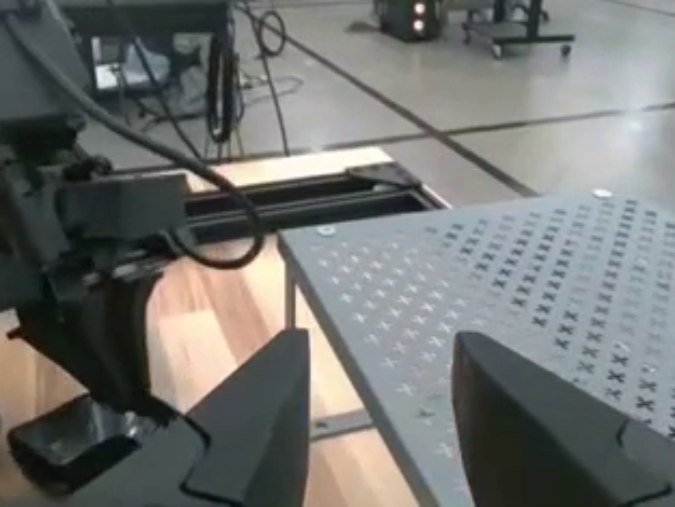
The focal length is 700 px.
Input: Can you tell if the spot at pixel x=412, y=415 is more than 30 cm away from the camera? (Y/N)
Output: N.
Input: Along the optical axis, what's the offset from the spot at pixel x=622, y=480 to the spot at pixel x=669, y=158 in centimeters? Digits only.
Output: 316.1
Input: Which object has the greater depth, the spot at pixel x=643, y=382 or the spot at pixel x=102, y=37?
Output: spot at pixel x=102, y=37
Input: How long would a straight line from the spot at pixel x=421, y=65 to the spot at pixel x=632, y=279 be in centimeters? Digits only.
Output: 431.5
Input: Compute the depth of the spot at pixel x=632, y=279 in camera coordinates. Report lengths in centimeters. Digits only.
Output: 33.6
